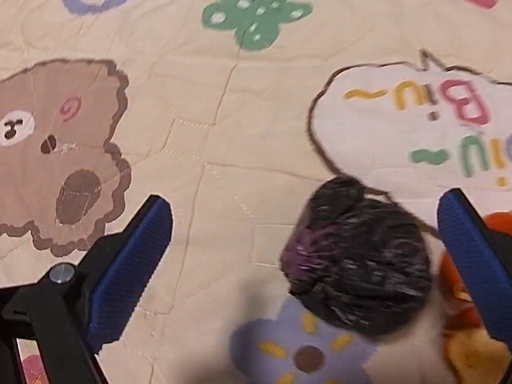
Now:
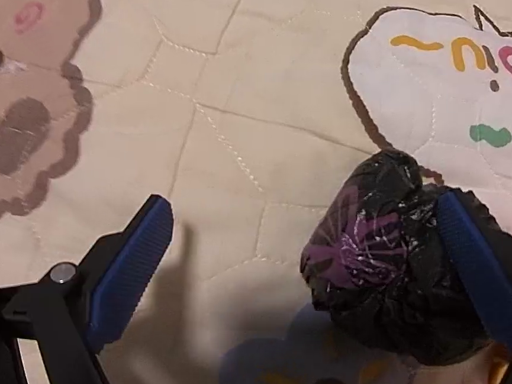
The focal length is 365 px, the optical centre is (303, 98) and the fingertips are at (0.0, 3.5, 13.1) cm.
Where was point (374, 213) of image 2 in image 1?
[318, 226]
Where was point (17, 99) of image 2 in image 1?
[73, 171]
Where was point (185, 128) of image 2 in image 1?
[197, 180]
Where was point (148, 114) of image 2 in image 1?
[170, 173]
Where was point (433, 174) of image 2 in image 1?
[381, 192]
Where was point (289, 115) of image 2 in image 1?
[269, 162]
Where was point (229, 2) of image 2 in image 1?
[220, 83]
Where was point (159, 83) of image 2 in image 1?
[176, 150]
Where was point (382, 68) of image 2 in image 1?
[337, 118]
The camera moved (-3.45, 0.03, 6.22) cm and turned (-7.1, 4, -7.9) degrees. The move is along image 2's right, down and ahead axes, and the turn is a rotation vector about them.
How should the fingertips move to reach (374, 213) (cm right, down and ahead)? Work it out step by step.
Match in image 1: (318, 226)
Lens distortion: small
Corrected for the turn = (318, 226) rotated by (7.1, -4, 7.9) degrees = (278, 176)
Disparity in x = 278 - 374 = -96 px
Pixels from centre = 278 - 303 = -25 px
Depth = (focal length * move right - pixels from centre * move ahead) / disparity = (365 * (-3.45) - (-25) * 6.22) / (-96) = (-1259.25 - (-155.5)) / (-96) = -1103.75 / (-96) = 11.5 cm
Right of the camera ~ 2.3 cm
Down from the camera ~ 3.8 cm
Offset = (right, down, depth) - fingertips = (2.3, 3.8, 11.5) - (0.0, 3.5, 13.1) = (2.3, 0.3, -1.6) cm
Between the fingers? maybe
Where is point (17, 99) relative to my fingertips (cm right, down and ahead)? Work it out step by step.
Match in image 1: (73, 171)
Lens distortion: too large to triangulate
Estimated depth ~ 14.3 cm
Right of the camera ~ -14.5 cm
Down from the camera ~ 0.1 cm
Offset = (right, down, depth) - fingertips = (-14.5, 0.1, 14.3) - (0.0, 3.5, 13.1) = (-14.5, -3.4, 1.2) cm
Between the fingers? no
